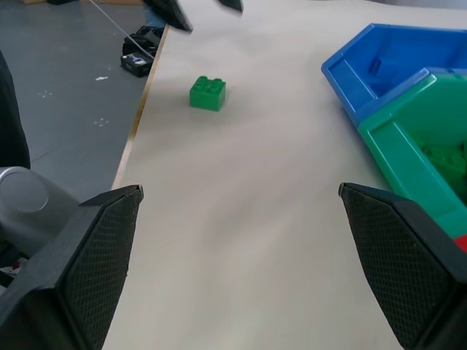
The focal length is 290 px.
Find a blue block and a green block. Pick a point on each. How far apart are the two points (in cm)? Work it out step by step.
Blue block: pixel (388, 57), depth ≈ 31.0 cm
Green block: pixel (206, 92), depth ≈ 28.8 cm
Offset across the image ≈ 19.9 cm
Depth offset = 31.0 - 28.8 = 2.2 cm
Total distance = √(offset across the image² + depth offset²) = √(19.9² + 2.2²) = 20.0 cm
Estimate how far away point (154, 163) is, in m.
0.24
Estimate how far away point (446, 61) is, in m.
0.32
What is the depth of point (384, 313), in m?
0.08
